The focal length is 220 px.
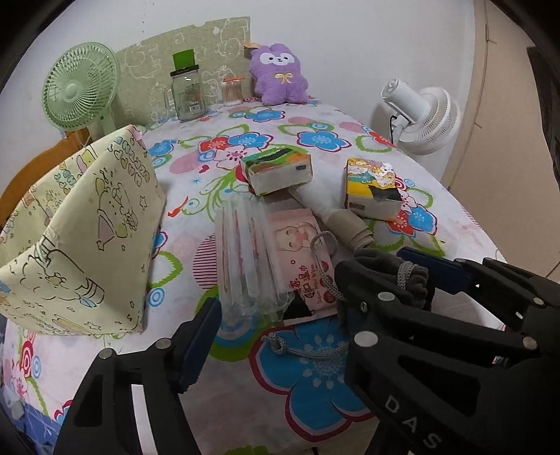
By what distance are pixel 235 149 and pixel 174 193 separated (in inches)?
4.43

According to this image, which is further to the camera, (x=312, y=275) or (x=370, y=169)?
(x=370, y=169)

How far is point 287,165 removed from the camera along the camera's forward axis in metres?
0.175

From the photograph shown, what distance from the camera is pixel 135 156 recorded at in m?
0.142

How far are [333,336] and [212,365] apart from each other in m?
0.076

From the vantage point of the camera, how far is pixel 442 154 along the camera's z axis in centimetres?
85.8

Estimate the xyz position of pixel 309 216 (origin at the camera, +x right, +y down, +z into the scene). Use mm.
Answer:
(23, -23, 174)

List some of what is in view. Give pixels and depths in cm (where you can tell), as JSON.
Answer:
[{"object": "pink wipes pack", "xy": [301, 252], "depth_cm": 15.0}, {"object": "clear plastic packet", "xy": [242, 259]}, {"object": "yellow fabric basket", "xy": [81, 238]}]

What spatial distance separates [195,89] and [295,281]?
0.493 m

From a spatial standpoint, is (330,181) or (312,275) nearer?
(312,275)

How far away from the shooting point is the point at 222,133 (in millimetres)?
334

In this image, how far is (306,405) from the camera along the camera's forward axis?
0.310ft

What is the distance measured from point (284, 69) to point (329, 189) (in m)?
0.425

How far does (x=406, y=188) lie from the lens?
0.214 m

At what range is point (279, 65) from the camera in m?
0.397

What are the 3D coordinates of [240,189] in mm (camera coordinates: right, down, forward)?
(-43, -57, 216)

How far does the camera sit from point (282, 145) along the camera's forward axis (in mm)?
282

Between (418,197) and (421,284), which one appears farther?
(418,197)
